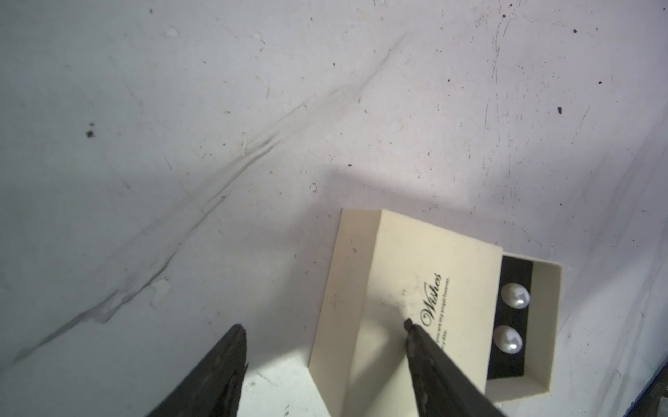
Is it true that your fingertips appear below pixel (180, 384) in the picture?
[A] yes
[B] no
B
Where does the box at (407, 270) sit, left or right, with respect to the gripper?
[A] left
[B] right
B
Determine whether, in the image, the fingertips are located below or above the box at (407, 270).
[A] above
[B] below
B
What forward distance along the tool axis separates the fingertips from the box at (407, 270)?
17 mm.
